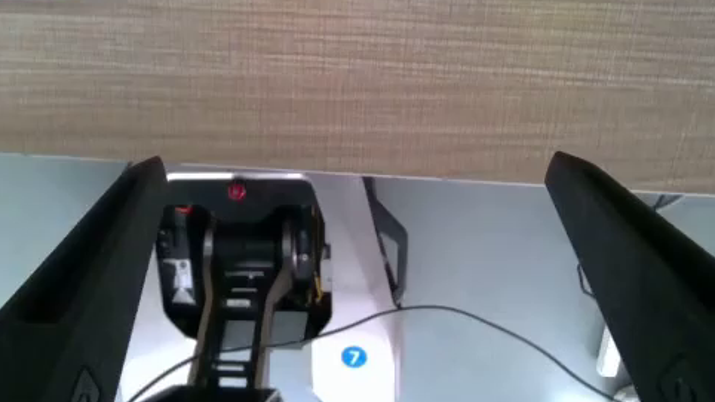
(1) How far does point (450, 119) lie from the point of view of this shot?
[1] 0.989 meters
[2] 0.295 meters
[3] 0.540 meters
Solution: [2]
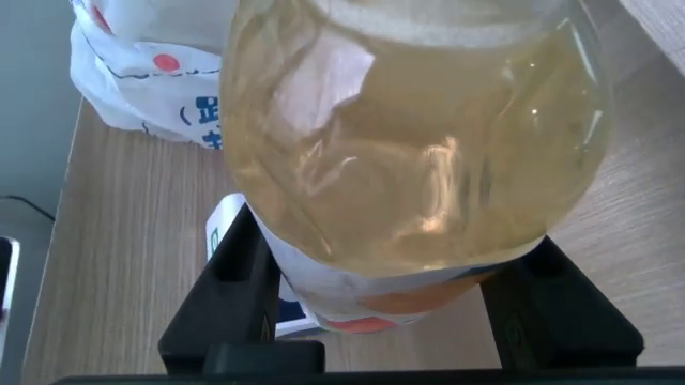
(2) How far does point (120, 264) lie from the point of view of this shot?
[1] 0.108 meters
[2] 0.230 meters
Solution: [2]
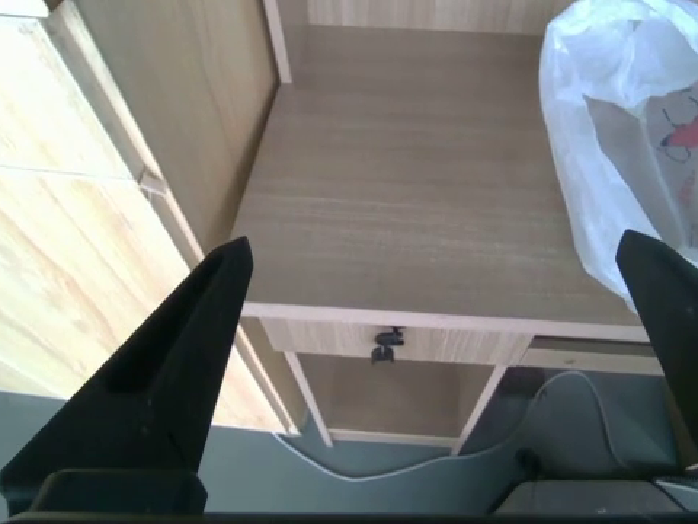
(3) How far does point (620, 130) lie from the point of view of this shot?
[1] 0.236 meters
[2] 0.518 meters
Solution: [2]
